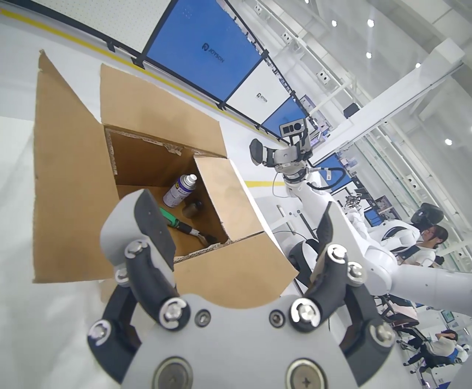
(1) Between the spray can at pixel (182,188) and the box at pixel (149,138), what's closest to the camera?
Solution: box
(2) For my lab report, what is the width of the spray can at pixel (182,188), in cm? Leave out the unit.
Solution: 4.2
